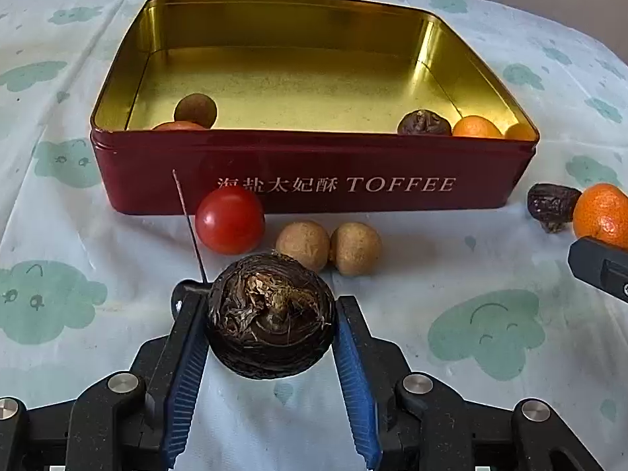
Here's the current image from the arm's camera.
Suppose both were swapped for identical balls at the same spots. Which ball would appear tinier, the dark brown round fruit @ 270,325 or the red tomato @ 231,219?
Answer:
the red tomato
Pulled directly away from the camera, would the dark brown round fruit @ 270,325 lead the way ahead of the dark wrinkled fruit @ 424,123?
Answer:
no
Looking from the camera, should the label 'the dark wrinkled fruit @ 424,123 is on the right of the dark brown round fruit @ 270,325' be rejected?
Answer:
no
